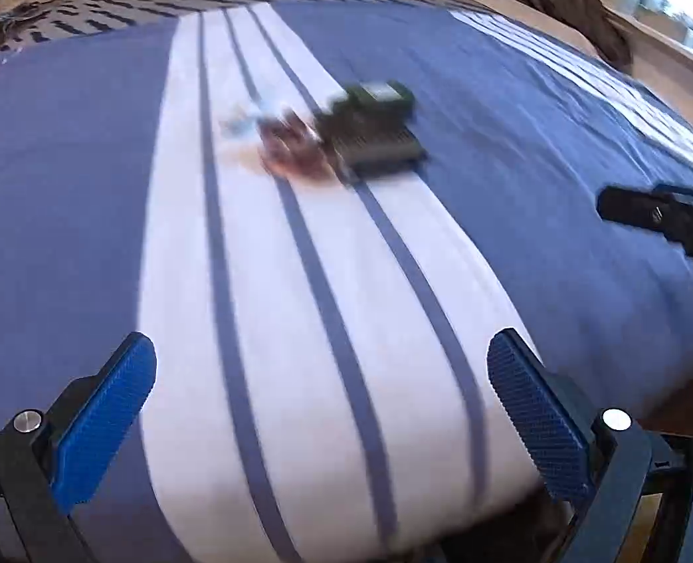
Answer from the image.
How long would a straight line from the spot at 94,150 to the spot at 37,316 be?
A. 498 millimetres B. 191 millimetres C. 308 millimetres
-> B
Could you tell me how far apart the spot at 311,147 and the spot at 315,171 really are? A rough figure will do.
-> 20 millimetres
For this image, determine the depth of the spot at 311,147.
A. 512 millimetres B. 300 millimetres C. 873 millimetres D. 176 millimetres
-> B
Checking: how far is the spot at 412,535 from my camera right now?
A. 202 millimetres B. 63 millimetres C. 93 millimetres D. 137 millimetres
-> A
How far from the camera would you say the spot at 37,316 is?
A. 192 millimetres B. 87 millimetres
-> A
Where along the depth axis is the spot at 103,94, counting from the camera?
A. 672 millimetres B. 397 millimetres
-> B
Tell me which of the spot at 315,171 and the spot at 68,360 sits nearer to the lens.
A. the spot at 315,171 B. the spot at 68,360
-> B
